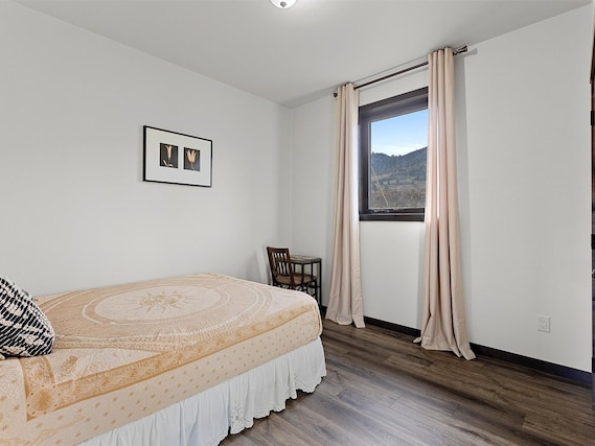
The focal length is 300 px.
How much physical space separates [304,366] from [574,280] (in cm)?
201

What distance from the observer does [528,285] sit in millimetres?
2427

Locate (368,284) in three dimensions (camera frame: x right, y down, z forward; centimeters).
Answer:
(77, 67, 335)

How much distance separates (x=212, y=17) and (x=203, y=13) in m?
0.07

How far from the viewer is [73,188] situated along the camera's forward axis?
234cm

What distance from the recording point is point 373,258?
3.31 m

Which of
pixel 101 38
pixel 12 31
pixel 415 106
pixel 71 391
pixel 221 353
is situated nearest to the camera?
pixel 71 391

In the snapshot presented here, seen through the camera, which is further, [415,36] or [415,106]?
[415,106]

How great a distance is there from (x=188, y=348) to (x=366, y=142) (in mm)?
2861

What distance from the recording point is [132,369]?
50.2 inches

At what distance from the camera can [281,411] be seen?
1.81 metres

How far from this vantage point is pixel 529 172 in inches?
95.0

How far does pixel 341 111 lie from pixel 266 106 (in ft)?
3.28

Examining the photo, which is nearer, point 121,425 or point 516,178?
point 121,425

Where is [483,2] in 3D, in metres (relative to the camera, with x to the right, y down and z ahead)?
(1.28, -1.52, 2.15)

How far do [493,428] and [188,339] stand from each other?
1708 mm

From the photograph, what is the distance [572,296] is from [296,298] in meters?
1.97

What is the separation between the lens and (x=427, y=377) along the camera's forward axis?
88.5 inches

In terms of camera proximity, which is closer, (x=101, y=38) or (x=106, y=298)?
(x=106, y=298)

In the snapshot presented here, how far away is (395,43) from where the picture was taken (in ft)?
8.62

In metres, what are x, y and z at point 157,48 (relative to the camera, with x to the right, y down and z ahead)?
(-1.25, -1.55, 2.67)

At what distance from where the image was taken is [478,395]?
2023 millimetres

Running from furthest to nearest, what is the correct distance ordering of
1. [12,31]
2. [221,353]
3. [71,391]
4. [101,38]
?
[101,38] → [12,31] → [221,353] → [71,391]
